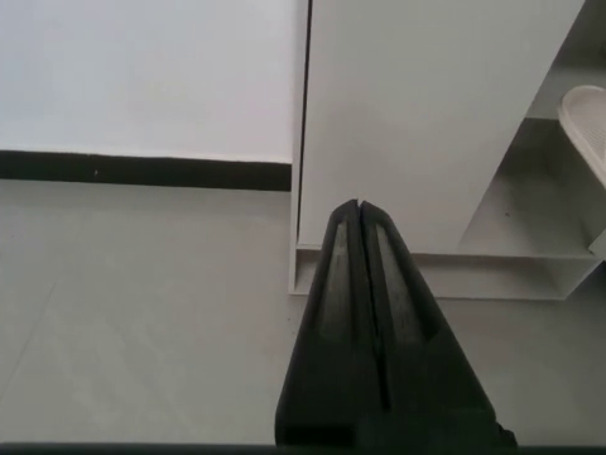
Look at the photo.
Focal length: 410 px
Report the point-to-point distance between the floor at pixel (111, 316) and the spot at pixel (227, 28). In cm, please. 46.4 centimeters
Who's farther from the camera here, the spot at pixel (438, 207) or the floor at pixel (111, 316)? the floor at pixel (111, 316)
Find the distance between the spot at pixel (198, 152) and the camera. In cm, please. 74.5 centimeters
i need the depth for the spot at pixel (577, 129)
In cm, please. 38.0 centimeters
